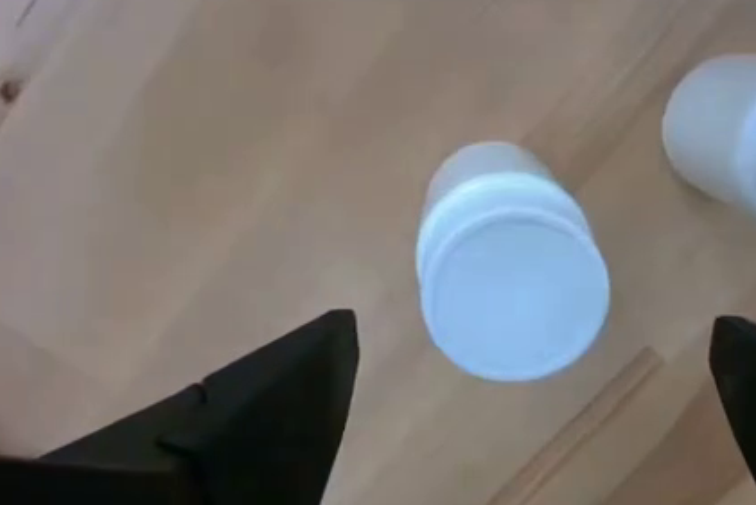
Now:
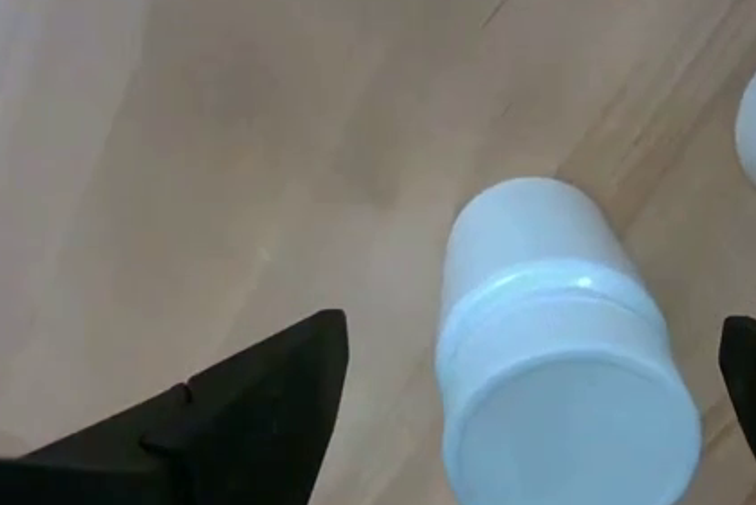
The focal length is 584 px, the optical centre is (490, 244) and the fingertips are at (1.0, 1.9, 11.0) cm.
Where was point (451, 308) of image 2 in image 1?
[429, 215]
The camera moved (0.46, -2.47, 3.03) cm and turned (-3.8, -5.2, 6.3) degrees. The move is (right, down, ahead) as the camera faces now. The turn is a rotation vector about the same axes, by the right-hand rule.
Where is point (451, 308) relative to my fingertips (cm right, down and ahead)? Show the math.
Same point in image 1: (429, 215)
Lens distortion: small
Without the rotation = (429, 215) rotated by (3.8, 5.2, -6.3) degrees = (477, 180)
Shift in y = 180 - 308 = -128 px
Pixels from centre = 180 - 244 = -64 px
Depth = (focal length × move down - pixels from centre × move ahead) / shift = (584 × (-2.47) - (-64) × 3.03) / (-128) = (-1442.48 - (-193.92)) / (-128) = -1248.56 / (-128) = 9.8 cm
Right of the camera = (x - centre x) × depth / focal length = (451 - 490) × 9.8 / 584 = -0.7 cm
Down from the camera = (y - centre y) × depth / focal length = (308 - 244) × 9.8 / 584 = 1.1 cm
Offset = (right, down, depth) - fingertips = (-0.7, 1.1, 9.8) - (1.0, 1.9, 11.0) = (-1.7, -0.8, -1.2) cm
Would the fingertips close on that exact spot? maybe
